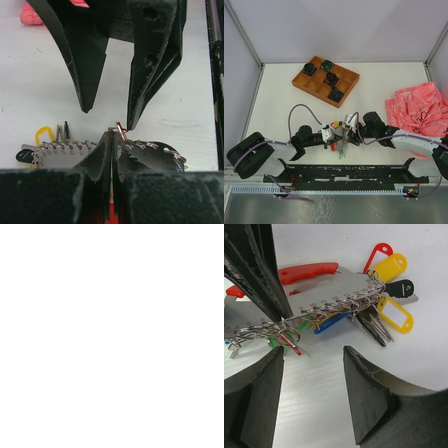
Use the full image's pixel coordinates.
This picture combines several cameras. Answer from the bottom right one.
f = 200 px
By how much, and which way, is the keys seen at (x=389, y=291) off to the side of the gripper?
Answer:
Right by 79 mm.
